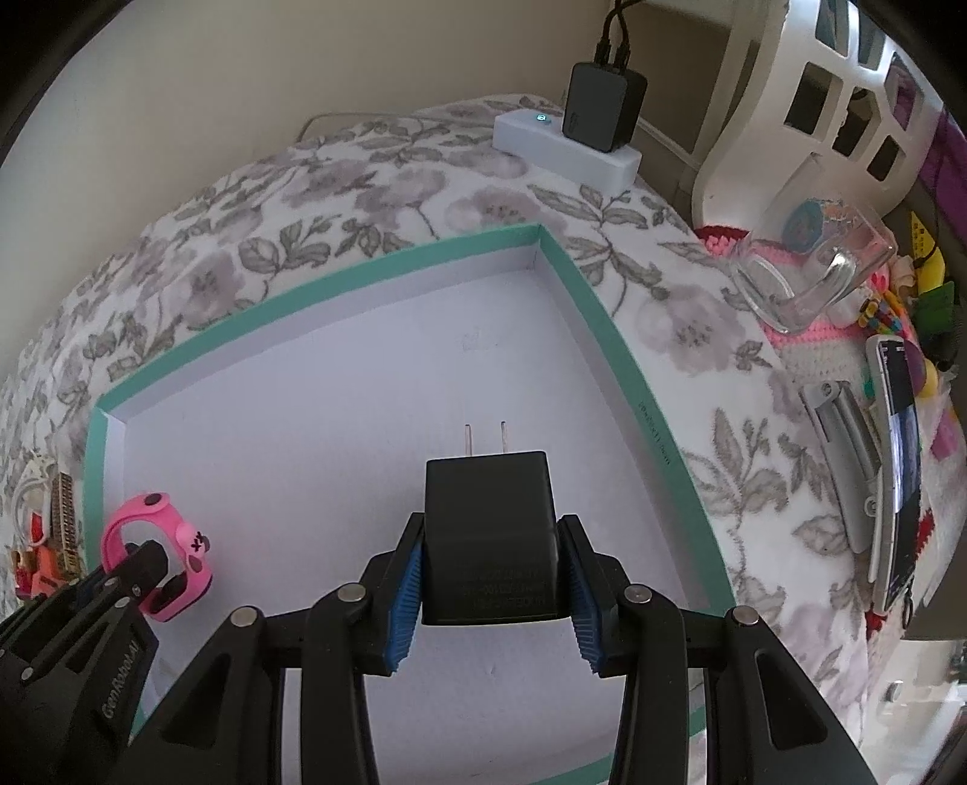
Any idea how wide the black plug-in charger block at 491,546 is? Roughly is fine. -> 4 cm
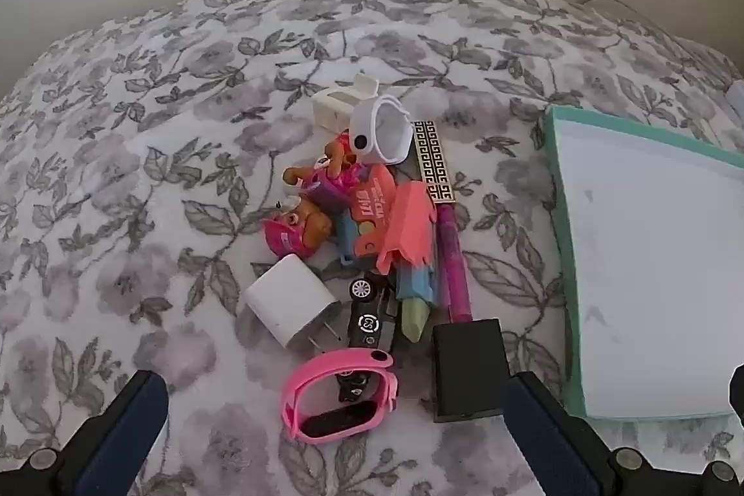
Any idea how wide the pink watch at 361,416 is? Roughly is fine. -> 6 cm
